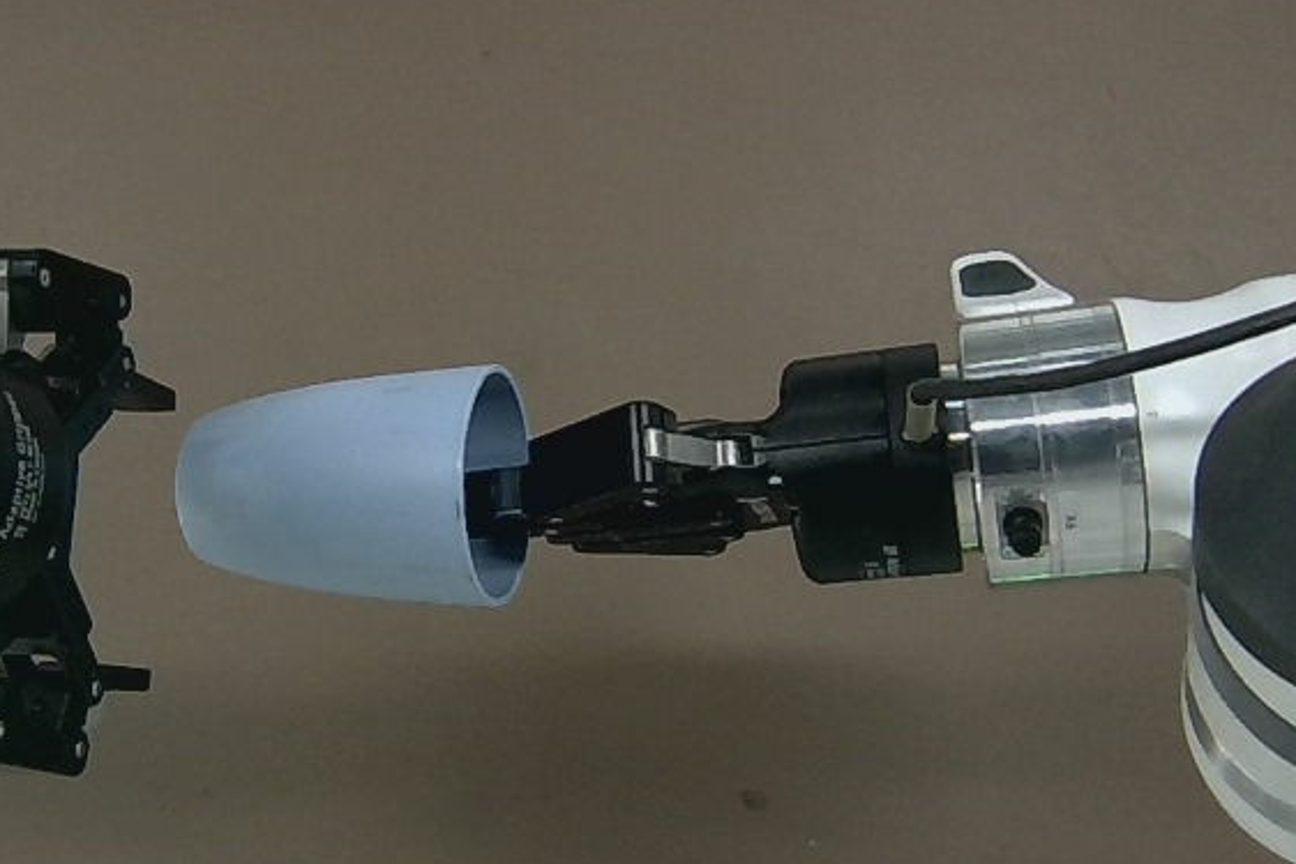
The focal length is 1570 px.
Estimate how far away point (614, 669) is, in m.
0.844
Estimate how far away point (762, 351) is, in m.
0.854
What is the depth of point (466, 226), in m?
0.868
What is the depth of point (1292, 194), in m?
0.868
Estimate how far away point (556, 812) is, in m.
0.838
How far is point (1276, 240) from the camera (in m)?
0.863
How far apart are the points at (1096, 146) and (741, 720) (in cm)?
37.4
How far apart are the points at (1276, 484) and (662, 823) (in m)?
0.528
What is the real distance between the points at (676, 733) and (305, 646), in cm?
20.4
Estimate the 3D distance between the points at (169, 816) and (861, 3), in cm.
58.7
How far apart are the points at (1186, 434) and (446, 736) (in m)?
0.473
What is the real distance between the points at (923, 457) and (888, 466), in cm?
1.1
